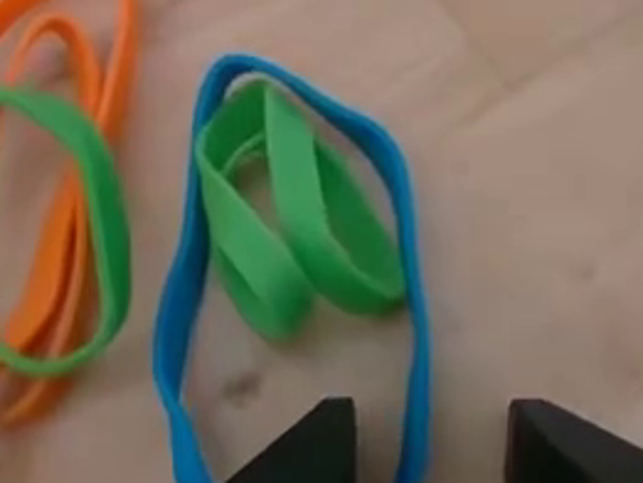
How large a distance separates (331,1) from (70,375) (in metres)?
0.069

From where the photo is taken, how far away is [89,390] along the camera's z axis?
0.113 m

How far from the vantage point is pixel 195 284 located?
0.378ft

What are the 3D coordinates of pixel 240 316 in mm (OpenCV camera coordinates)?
(-11, 11, 114)

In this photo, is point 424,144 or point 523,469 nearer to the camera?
point 523,469

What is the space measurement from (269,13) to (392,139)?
0.029 m

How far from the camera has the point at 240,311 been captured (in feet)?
0.373

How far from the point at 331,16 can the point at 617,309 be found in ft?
0.202

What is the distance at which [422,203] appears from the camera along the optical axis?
0.380ft

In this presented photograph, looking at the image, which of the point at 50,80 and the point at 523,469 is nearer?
the point at 523,469

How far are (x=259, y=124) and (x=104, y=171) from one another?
0.074 feet

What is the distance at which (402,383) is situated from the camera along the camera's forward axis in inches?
4.28

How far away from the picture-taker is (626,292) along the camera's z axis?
4.30 inches

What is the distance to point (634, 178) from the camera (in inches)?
4.48

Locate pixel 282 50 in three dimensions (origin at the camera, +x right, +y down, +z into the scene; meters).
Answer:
(-0.006, -0.029, 0.125)

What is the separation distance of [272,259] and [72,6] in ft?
0.188

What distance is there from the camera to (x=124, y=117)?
4.89 inches

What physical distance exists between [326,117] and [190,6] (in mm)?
29

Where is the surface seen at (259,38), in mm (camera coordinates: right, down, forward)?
(-9, -31, 126)

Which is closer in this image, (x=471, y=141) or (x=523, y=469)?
(x=523, y=469)

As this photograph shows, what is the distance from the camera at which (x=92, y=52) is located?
0.411ft
